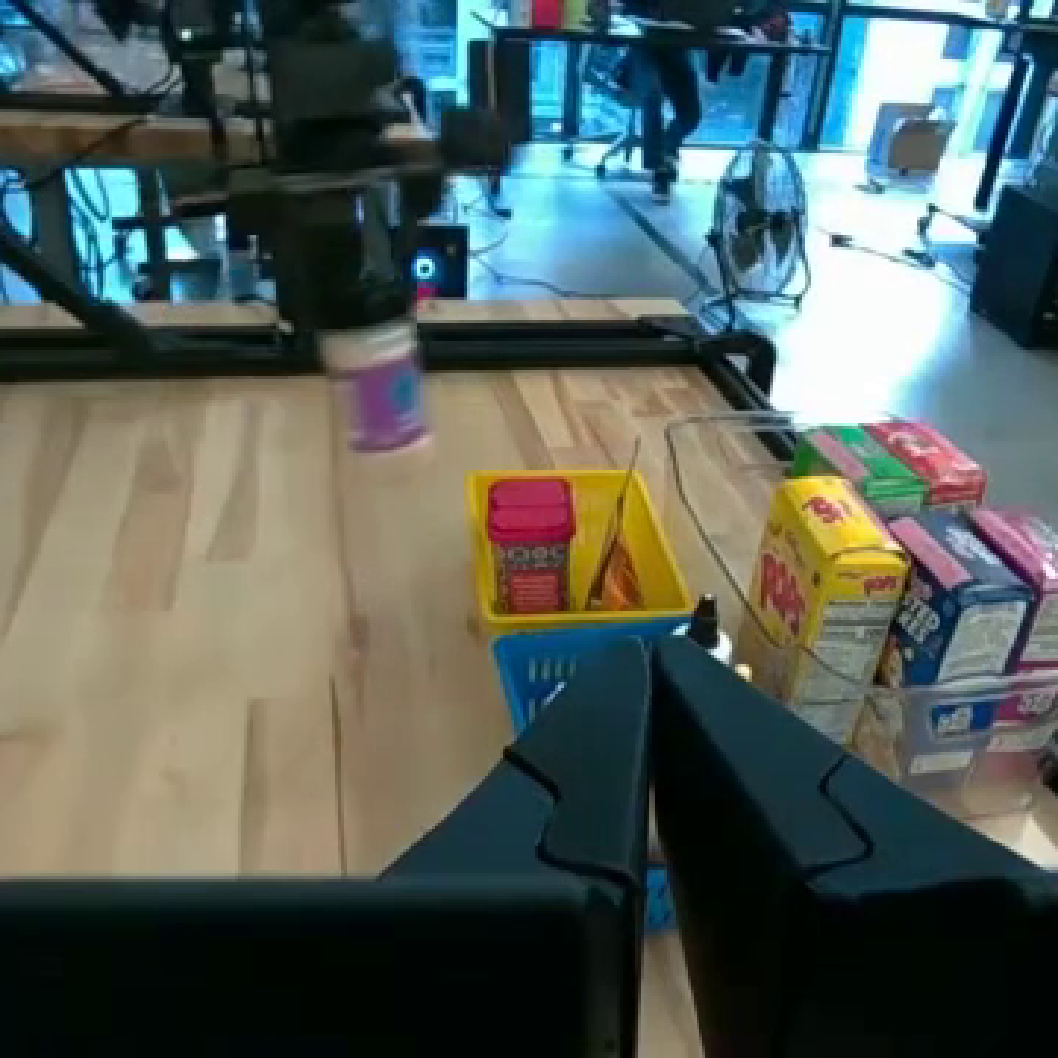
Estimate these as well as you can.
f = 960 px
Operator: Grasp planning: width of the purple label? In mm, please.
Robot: About 42 mm, judging by the image.
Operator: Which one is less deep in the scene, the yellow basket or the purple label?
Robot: The purple label is nearer.
